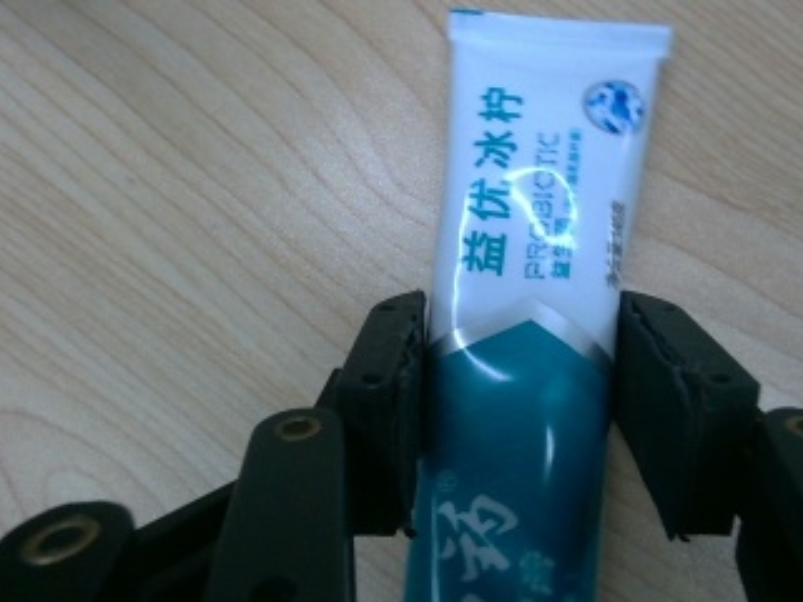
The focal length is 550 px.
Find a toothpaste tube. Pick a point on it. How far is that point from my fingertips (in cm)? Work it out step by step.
Where the fingertips would meet: at (518, 342), depth ≈ 11.2 cm
Toothpaste tube: at (555, 79), depth ≈ 9.5 cm
Forward = object depth - fingertip depth = 9.5 - 11.2 = -1.7 cm
Right of the fingertips ≈ 0.5 cm
Down from the fingertips ≈ -4.7 cm
Total distance = √(forward² + right² + down²) = √((-1.7)² + 0.5² + (-4.7)²) = 5.0 cm
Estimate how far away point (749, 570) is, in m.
0.07
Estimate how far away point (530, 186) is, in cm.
9.1
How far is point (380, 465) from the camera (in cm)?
7.2
